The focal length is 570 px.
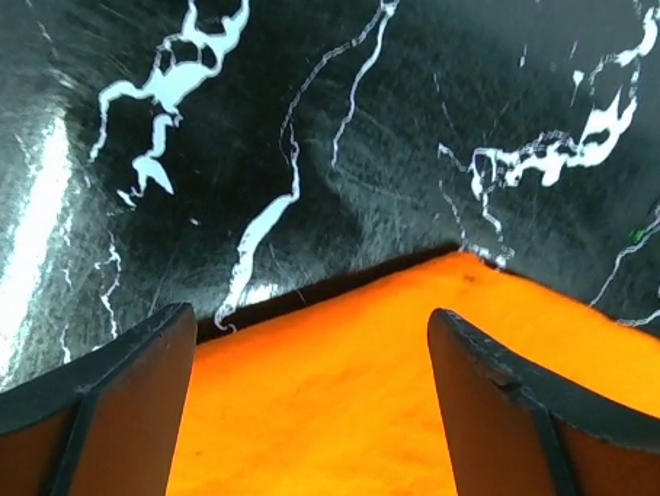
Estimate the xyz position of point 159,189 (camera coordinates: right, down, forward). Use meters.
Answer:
(-0.050, -0.017, 0.165)

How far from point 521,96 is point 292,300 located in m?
0.10

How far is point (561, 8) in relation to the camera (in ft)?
0.60

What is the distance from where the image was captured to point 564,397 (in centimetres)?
8.9

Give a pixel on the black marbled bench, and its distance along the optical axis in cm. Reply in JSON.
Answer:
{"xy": [290, 72], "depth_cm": 16.5}

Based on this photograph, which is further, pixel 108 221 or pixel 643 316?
pixel 643 316

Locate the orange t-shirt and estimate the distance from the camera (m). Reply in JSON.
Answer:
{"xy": [346, 450], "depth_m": 0.208}

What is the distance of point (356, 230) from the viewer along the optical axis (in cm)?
18.6

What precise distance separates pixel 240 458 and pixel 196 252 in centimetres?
7.7

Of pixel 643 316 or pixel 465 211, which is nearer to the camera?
pixel 465 211

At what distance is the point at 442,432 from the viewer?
8.57 inches

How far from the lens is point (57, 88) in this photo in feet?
0.49

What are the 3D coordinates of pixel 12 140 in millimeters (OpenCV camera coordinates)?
(-86, -29, 151)

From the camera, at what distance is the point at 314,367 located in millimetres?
195

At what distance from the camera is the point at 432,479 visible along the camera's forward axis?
222 mm

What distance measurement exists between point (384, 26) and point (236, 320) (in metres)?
0.10

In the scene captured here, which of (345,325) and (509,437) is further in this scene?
(345,325)

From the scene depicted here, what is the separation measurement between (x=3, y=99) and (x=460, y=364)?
13.4 cm

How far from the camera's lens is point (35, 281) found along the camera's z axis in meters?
0.16
